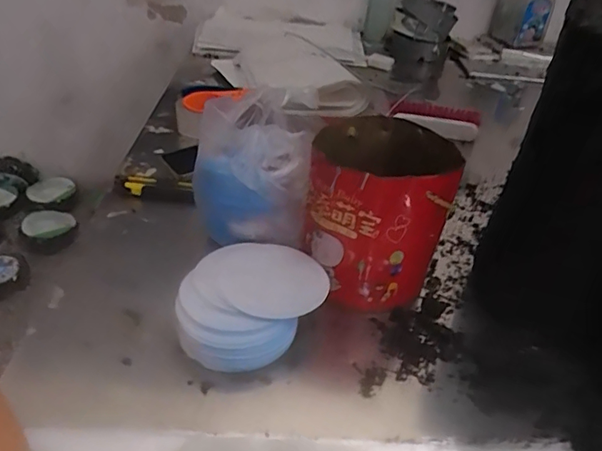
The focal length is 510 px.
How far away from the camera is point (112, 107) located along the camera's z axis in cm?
160.6

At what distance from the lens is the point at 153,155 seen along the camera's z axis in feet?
2.752

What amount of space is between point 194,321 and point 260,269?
10.1 cm

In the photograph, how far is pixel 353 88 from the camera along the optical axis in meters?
1.053

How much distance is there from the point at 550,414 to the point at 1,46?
5.449 feet

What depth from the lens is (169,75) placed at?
5.142 ft

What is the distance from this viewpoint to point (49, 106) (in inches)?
64.39

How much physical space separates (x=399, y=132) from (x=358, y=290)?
0.662 ft

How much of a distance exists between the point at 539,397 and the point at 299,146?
388 millimetres

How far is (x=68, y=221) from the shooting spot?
1.641 meters

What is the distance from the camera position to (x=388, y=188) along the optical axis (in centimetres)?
51.5

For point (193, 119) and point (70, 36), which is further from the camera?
point (70, 36)

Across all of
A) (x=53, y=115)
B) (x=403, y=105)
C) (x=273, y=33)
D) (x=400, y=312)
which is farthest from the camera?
(x=53, y=115)

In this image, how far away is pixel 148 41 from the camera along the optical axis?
59.76 inches

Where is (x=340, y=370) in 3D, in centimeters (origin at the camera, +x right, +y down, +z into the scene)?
(4.2, 15.2, 54.0)

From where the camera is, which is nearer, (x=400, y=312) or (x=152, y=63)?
(x=400, y=312)

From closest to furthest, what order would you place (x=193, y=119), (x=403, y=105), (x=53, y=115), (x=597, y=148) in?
1. (x=597, y=148)
2. (x=193, y=119)
3. (x=403, y=105)
4. (x=53, y=115)

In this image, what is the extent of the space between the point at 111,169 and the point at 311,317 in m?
1.325

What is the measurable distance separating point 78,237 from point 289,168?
117.3 centimetres

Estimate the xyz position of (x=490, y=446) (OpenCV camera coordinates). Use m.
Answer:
(0.179, 0.208, 0.478)

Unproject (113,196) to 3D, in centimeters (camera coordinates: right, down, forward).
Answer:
(-26.9, -4.1, 74.9)

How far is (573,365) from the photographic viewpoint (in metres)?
0.572

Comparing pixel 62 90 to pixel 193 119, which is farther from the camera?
pixel 62 90
